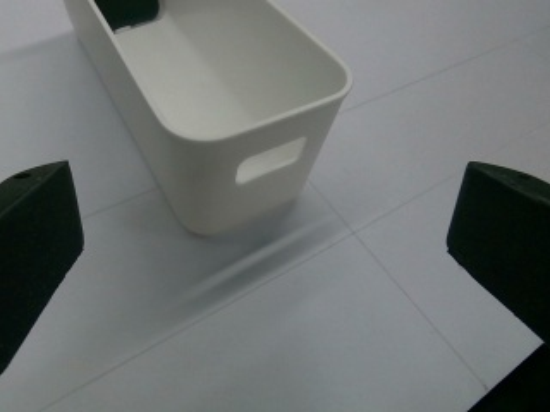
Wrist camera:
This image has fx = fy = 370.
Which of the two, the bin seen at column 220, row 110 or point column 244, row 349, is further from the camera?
The bin seen at column 220, row 110
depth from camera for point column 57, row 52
~30.8 centimeters
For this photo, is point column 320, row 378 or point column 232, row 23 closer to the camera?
Point column 320, row 378
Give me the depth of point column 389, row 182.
~27.5 centimeters
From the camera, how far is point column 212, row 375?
~18.5 centimeters
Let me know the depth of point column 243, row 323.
~20.3 centimeters
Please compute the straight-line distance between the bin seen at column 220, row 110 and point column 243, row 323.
~16.6 centimeters
